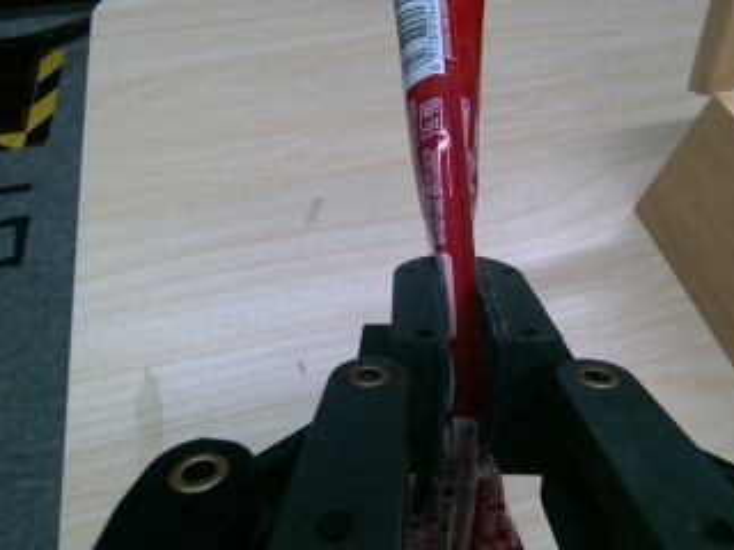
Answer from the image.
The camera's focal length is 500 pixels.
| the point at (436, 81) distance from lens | 10 cm |
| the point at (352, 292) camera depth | 23 cm |
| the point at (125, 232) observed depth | 25 cm |
